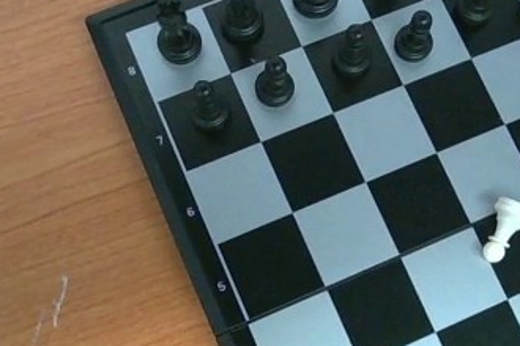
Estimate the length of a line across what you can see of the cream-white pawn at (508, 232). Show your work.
Real span ≈ 2.3 cm
Opposite edges: (501, 260), (517, 202)
Span in pixels = sqrt((517 - 501)^2 + (260 - 202)^2) = 60 px
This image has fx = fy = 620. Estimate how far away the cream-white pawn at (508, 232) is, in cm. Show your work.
Depth = focal length * real span / span in pixels = 620 * 2.3 / 60 = 23.8 cm
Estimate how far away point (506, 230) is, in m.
0.23
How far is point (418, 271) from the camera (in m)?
0.24
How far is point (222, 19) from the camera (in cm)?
25.0
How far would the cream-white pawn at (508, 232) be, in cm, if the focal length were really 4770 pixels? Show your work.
Depth = focal length * real span / span in pixels = 4770 * 2.3 / 60 = 182.8 cm
